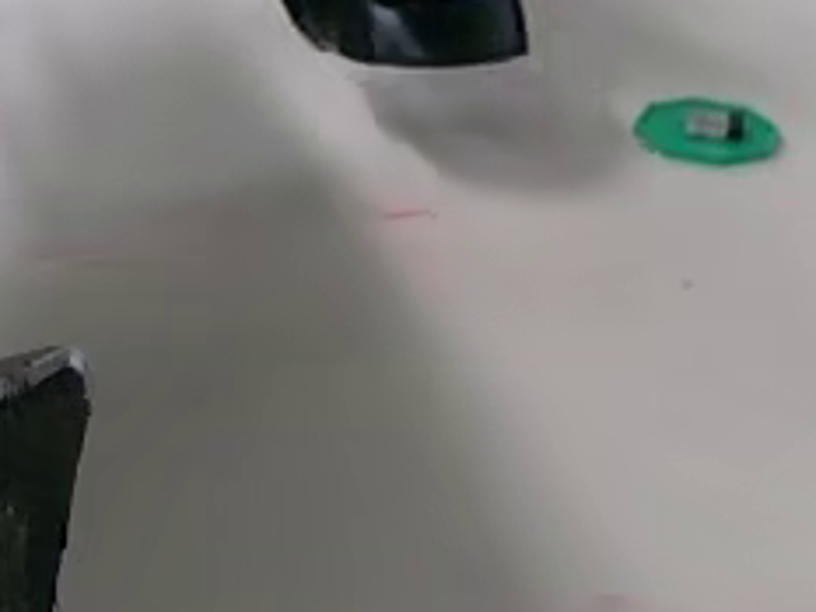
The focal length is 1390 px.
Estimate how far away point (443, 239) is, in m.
0.40
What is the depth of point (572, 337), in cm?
35.1
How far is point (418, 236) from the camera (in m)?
0.40
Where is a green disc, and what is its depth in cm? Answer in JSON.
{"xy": [709, 134], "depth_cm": 45.7}
